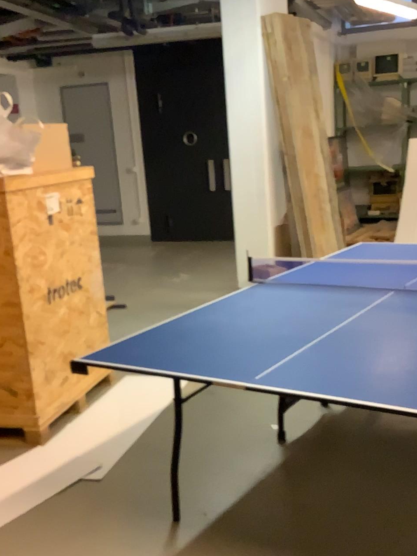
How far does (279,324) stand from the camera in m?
2.79

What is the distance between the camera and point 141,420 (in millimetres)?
3859

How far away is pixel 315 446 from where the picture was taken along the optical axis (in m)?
3.41

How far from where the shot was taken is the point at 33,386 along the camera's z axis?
3.68 meters

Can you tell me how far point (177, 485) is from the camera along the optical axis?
309 centimetres

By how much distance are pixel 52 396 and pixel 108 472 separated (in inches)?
29.3

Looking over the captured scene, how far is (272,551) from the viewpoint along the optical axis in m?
2.55

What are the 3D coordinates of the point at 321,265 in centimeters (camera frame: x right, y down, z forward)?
(60, -6, 369)

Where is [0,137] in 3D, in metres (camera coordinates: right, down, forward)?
(-1.00, -0.67, 3.46)

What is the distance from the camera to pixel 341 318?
281cm

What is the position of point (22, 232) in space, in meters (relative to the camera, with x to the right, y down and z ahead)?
(-0.93, -0.23, 3.59)

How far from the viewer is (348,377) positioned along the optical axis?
216 cm

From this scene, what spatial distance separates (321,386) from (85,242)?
2.46 metres

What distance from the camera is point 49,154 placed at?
158 inches
